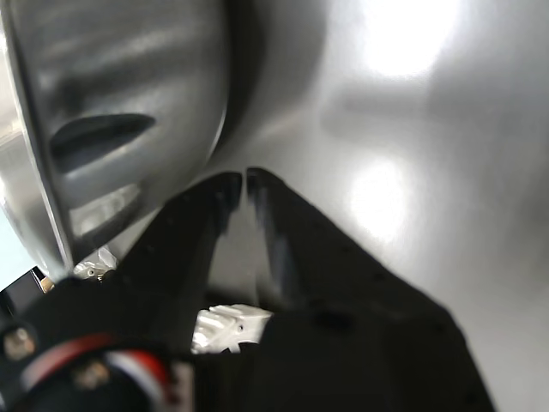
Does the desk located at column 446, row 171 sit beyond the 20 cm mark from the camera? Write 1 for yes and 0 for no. 0
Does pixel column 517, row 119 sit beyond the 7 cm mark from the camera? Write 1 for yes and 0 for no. 1
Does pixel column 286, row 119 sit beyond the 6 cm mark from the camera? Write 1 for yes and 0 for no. 1
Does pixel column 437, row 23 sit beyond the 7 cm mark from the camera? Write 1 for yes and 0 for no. 1
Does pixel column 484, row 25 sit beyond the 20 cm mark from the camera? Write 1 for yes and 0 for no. 0
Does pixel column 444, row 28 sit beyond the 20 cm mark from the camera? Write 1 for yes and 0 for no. 0
